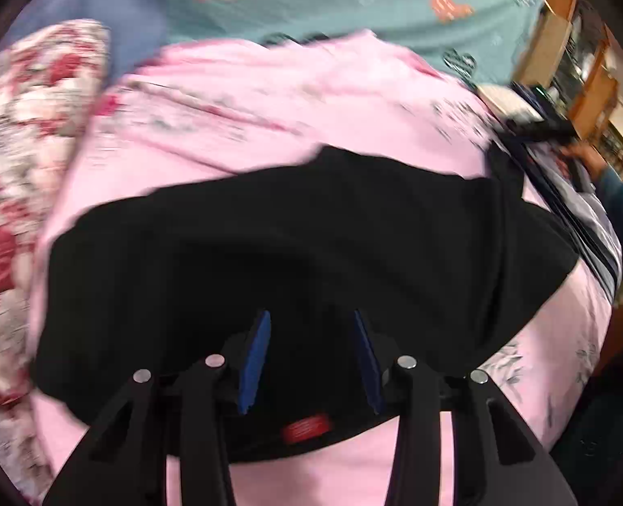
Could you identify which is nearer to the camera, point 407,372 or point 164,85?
point 407,372

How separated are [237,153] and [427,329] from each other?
0.25 meters

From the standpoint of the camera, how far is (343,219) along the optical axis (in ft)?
0.69

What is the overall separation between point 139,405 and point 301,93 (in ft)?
1.29

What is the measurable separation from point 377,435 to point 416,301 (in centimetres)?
10.7

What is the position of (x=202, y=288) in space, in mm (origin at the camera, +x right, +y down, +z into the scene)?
(-71, 23, 150)

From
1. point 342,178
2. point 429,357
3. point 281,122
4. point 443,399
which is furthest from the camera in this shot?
point 281,122

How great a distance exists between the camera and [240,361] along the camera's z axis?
77 mm

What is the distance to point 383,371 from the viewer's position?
0.07 metres

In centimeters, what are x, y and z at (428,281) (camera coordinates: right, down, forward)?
(10.1, 2.4, 19.7)

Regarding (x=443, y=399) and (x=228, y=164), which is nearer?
(x=443, y=399)

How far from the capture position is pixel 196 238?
164 mm

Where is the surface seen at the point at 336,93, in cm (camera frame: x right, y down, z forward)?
(3.9, -24.7, 33.0)

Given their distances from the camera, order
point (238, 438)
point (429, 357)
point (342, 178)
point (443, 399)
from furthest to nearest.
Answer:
point (342, 178) > point (429, 357) > point (238, 438) > point (443, 399)

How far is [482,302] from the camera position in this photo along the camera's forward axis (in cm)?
19.5

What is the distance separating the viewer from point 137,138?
0.767 feet

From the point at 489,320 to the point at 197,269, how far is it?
25.2cm

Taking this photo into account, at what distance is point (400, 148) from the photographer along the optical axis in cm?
30.8

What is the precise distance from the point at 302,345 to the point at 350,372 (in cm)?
3.5

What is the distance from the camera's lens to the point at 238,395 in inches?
2.51

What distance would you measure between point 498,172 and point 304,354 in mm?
455

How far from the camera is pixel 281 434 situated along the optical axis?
0.388 feet

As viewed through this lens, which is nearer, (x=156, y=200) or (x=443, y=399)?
(x=443, y=399)
